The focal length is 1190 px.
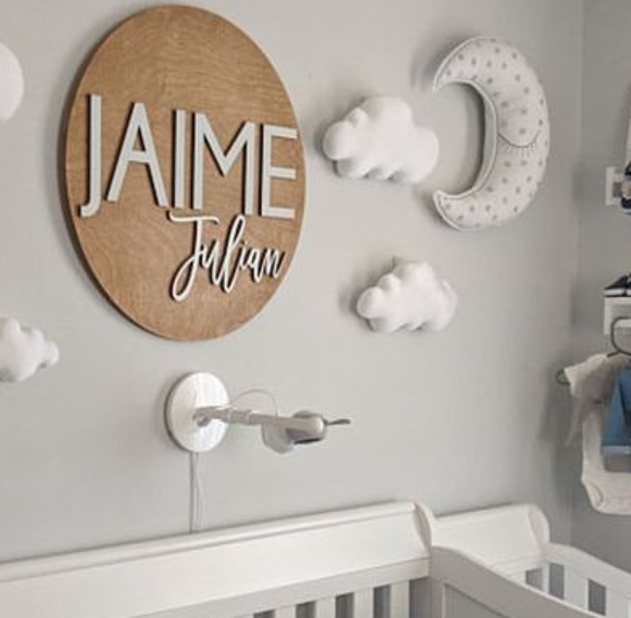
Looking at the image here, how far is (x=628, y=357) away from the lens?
289 cm

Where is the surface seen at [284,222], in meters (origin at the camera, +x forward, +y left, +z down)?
(2.30, 0.06, -0.17)

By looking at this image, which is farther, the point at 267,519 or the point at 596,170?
the point at 596,170

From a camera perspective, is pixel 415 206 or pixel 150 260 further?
pixel 415 206

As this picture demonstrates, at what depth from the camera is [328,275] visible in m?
2.42

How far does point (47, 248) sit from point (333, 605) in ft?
2.97

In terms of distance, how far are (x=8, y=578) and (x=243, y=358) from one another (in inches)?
25.2

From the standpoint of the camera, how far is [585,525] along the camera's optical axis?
10.1 feet

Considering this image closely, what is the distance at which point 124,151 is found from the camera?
2012mm

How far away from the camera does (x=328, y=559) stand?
2.31 metres

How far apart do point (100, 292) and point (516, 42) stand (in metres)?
1.33

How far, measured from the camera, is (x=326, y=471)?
7.96 feet

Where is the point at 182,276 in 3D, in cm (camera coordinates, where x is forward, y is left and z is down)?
(213, 24, -6)

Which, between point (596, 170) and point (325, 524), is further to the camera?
point (596, 170)

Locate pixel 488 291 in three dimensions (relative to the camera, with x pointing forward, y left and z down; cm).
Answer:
(280, -40, -4)

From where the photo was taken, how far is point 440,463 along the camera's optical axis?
2693 millimetres

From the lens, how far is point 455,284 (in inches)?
107

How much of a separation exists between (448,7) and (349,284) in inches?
27.4

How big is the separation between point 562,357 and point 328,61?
1.06 meters

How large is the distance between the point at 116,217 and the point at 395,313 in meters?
0.72

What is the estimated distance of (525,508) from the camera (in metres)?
2.81
